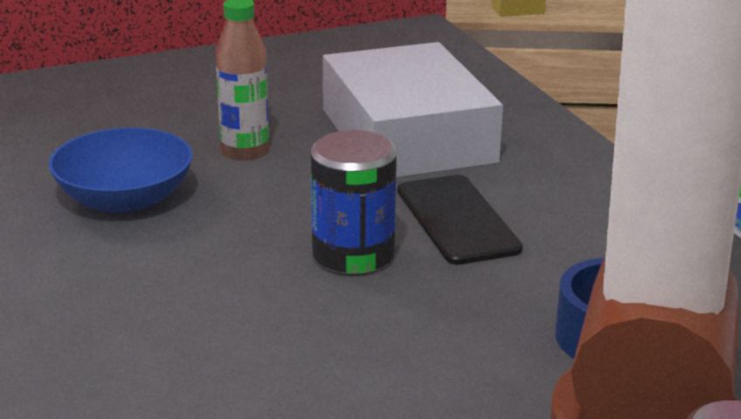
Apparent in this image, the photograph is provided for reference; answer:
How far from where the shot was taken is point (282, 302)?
1044 millimetres

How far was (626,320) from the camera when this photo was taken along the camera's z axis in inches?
30.70

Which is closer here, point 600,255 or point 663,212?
point 663,212

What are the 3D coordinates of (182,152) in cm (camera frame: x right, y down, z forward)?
(-18.6, -5.6, 121.5)

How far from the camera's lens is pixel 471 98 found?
125.8 cm

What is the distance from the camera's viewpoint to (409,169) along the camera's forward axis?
49.08 inches

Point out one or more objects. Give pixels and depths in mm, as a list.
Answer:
- bowl (121,168): 1237 mm
- box (415,106): 1239 mm

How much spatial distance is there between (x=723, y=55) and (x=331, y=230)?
44.0 centimetres

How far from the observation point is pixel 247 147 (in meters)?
1.27

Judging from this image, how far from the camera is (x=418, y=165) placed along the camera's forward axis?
1248 mm

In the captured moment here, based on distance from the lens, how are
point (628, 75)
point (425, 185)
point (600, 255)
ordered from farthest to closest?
point (425, 185) → point (600, 255) → point (628, 75)

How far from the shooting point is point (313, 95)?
56.08 inches

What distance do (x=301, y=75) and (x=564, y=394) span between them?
2.300 ft

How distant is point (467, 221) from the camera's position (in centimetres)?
115.3

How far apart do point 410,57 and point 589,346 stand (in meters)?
0.62

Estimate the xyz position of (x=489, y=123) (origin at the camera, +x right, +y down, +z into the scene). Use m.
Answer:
(0.121, -0.087, 1.251)

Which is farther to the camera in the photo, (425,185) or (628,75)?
(425,185)

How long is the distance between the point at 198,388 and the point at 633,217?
36.4cm
